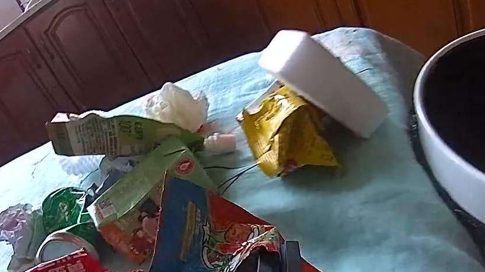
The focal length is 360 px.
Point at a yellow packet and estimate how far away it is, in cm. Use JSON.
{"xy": [280, 127], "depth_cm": 21.5}
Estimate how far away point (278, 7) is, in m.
1.028
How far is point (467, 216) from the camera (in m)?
0.159
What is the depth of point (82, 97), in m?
1.267
